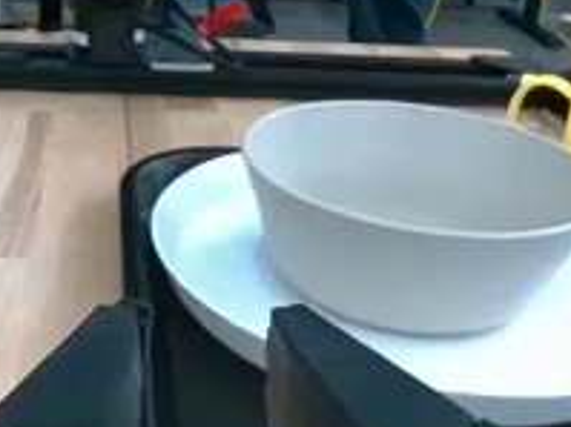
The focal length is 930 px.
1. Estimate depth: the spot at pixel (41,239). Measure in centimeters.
49.3
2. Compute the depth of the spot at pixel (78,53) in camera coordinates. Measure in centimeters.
74.0
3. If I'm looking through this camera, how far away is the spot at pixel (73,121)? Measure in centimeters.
66.1
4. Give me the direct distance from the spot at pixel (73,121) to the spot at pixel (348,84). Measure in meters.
0.233
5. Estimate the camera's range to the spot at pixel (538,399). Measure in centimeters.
37.4
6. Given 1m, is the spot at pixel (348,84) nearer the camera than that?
yes
